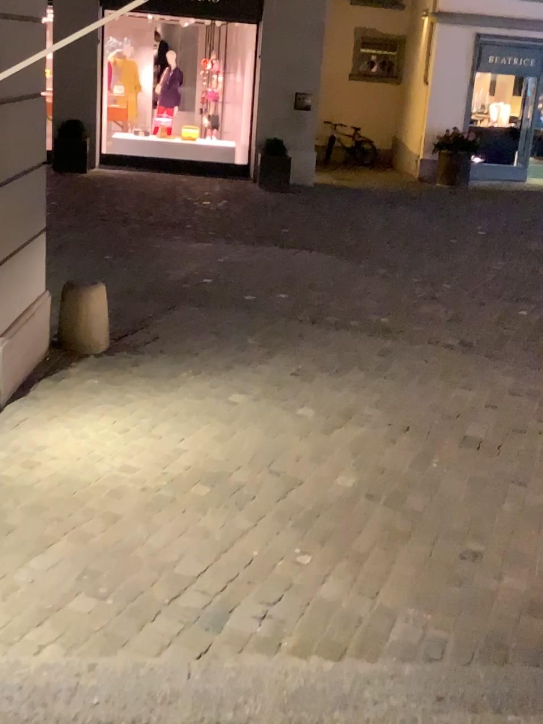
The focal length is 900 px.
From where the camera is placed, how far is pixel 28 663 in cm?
239

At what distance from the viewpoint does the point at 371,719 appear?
2.16 m

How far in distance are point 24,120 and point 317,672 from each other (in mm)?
3092

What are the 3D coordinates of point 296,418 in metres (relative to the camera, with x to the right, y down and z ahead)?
(0.13, 0.30, 4.85)

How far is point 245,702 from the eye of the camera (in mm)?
2214

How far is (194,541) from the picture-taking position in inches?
140

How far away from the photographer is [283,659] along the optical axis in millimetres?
2646

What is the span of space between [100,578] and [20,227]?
2202mm

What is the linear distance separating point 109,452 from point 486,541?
176 cm

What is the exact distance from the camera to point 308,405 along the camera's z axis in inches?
198

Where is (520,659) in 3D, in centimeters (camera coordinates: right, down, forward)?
(76, 90, 280)

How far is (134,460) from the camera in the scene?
4.22 m

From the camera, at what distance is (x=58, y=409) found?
4755mm

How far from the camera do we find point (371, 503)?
4.01 m

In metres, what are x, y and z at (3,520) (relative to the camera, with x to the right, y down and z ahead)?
(-1.04, 0.61, 3.60)
